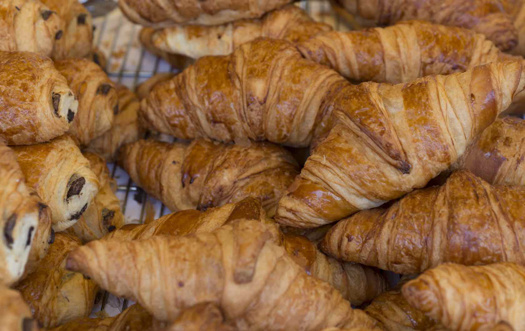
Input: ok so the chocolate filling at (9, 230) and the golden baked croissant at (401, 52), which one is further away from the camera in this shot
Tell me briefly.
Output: The golden baked croissant, I'd say.
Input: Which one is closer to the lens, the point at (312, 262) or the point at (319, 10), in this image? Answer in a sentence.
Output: The nearer one is the point at (312, 262).
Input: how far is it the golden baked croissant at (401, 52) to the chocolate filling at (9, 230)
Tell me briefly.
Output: Around 10.5 inches.
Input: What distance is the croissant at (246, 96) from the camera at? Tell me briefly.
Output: Estimated at 19.7 inches.
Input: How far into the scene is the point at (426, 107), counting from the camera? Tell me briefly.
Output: 17.2 inches, roughly.
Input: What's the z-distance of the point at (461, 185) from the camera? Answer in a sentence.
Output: That's 17.2 inches.
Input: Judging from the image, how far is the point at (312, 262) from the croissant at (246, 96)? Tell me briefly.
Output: Close to 4.4 inches.
